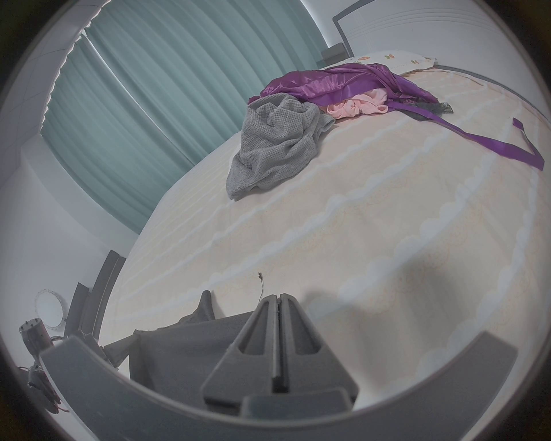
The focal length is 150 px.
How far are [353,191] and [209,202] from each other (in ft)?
1.045

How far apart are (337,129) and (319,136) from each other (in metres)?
0.039

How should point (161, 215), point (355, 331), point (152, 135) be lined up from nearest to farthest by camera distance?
point (355, 331), point (161, 215), point (152, 135)

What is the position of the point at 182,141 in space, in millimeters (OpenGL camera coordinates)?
(-886, 764, -1180)

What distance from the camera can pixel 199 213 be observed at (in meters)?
0.345

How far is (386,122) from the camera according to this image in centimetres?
19.2

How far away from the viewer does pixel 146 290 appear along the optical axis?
274mm

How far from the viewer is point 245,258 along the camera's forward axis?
17.2 cm

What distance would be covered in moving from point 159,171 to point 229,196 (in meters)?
1.667

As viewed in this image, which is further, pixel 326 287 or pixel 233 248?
pixel 233 248

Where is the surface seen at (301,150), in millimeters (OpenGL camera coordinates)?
(39, 104, -208)

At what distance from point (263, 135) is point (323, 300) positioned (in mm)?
226

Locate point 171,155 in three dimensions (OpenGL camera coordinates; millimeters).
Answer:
(-1051, 663, -1247)

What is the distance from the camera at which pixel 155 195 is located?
152.5 centimetres

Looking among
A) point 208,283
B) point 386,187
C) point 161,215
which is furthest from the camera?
point 161,215

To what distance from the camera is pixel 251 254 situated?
0.171 metres

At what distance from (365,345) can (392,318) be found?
0.96 inches

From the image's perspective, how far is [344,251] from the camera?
11.7 centimetres

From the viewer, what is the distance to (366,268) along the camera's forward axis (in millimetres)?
100

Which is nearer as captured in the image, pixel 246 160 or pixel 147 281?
pixel 246 160

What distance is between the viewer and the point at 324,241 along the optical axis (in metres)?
0.133

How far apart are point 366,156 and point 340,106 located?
176 millimetres

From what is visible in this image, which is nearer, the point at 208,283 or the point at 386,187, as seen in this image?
the point at 386,187
